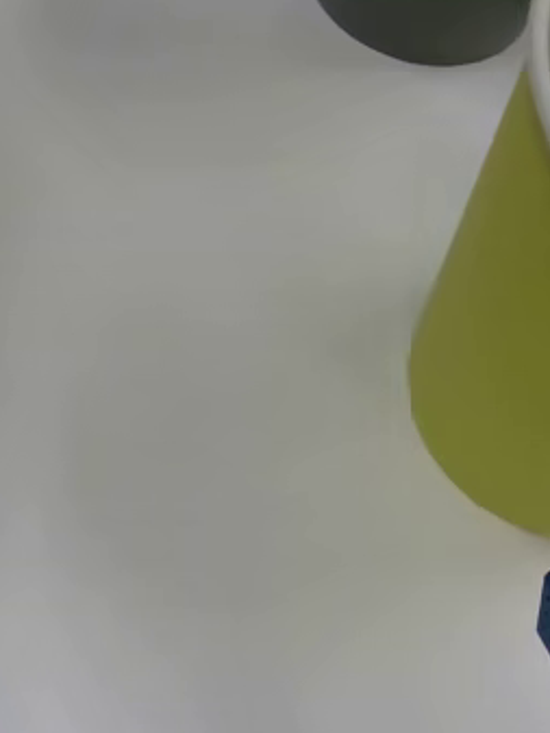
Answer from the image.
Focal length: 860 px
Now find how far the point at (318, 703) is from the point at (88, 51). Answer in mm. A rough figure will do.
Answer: Around 407 mm.
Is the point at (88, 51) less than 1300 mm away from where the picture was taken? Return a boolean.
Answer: True
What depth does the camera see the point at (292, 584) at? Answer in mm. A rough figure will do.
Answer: Around 415 mm.
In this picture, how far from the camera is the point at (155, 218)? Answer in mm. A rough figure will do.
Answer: Around 492 mm.
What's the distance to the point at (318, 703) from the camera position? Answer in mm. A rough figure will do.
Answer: Around 394 mm.
